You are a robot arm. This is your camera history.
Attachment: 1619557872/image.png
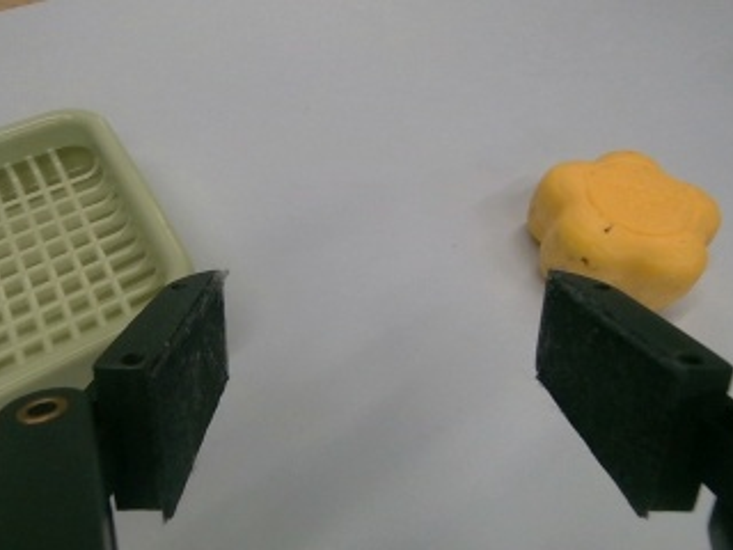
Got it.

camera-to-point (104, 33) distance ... 0.295 m
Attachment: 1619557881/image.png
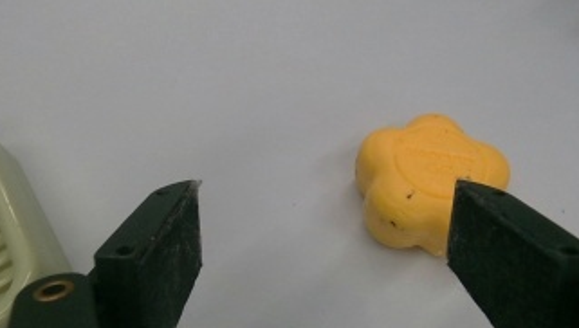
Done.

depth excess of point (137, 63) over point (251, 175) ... 0.053 m
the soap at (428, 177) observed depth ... 0.158 m
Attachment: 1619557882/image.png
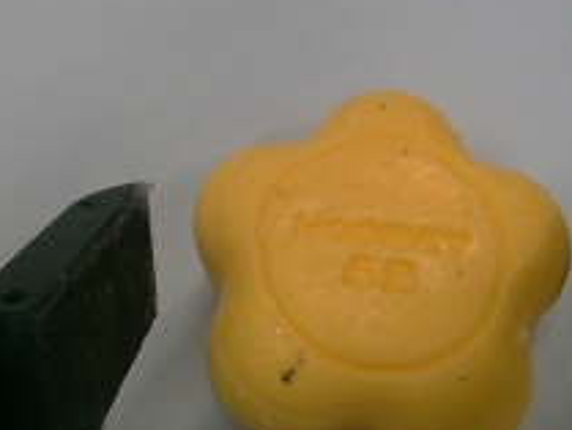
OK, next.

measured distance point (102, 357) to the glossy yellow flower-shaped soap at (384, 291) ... 0.041 m
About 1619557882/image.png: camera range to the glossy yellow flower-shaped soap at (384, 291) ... 0.090 m
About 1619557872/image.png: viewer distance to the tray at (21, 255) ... 0.171 m
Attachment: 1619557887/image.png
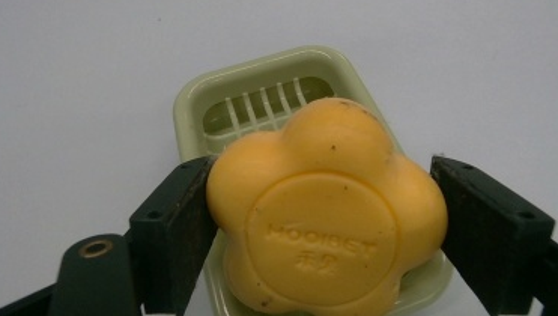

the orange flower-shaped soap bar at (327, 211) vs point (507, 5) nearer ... the orange flower-shaped soap bar at (327, 211)
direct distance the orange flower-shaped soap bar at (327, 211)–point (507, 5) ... 0.222 m
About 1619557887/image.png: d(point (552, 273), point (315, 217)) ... 0.048 m
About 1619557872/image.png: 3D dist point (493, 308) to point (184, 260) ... 0.115 m
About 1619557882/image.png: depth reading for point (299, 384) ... 0.087 m
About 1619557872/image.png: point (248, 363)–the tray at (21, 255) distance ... 0.092 m
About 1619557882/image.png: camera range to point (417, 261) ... 0.092 m
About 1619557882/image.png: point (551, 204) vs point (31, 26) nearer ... point (551, 204)
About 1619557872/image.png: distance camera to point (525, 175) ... 0.241 m
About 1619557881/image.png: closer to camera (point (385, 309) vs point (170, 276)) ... point (170, 276)
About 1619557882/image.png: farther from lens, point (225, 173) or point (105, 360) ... point (225, 173)
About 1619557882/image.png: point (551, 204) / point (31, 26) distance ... 0.136 m
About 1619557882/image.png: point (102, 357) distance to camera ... 0.080 m
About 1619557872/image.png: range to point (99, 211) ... 0.188 m
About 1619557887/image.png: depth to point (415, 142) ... 0.165 m
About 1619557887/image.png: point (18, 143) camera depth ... 0.182 m
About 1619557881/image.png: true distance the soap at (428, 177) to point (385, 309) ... 0.057 m
